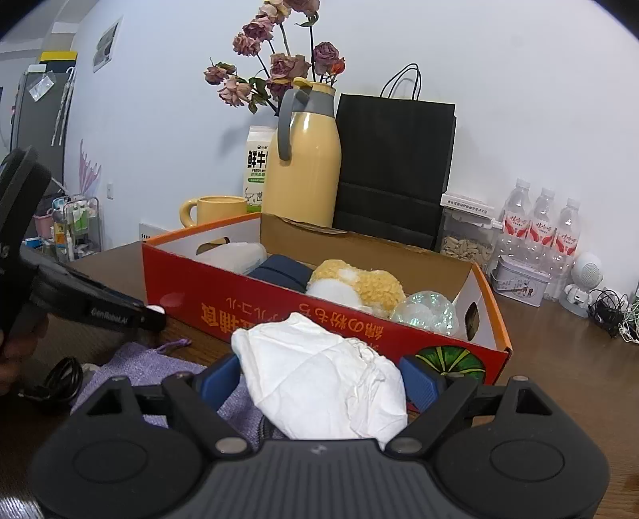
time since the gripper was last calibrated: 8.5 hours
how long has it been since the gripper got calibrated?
8.5 hours

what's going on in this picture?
a black gripper is in front of a cluttered dark wooden table with an open cardboard box of soft items, some cloths, and various household things against a white wall.

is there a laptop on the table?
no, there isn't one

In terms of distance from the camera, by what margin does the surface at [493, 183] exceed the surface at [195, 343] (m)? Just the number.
0.298

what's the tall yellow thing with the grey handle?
it's a jug, like a thermos pitcher.

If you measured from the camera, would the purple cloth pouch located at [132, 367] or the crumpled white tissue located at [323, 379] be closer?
crumpled white tissue

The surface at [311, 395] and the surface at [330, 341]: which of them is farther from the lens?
surface at [330, 341]

